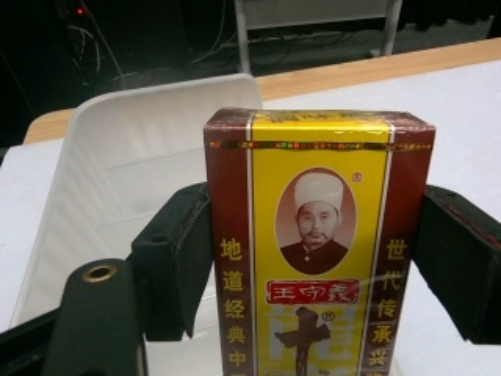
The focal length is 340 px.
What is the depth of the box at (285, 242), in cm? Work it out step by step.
True size ≈ 5.3 cm
Opposite edges: (215, 242), (412, 242)
Apparent size = 412 − 215 = 197 px
Distance = focal length × true size ÷ apparent size = 340 × 5.3 ÷ 197 = 9.1 cm
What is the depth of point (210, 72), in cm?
164.3
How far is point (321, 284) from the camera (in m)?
0.10
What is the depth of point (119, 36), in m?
1.44
